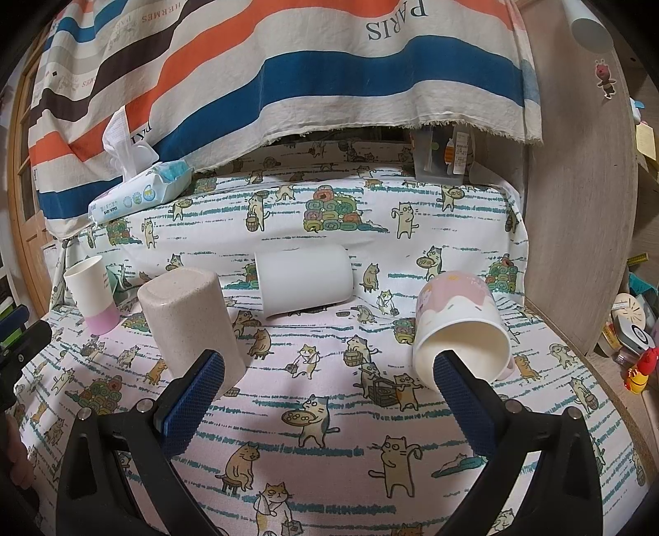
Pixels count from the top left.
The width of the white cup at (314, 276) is 70 millimeters.
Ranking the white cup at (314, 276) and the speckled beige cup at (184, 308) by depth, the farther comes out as the white cup.
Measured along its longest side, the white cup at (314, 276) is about 108 millimeters.
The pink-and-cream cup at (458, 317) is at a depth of 160 millimeters.
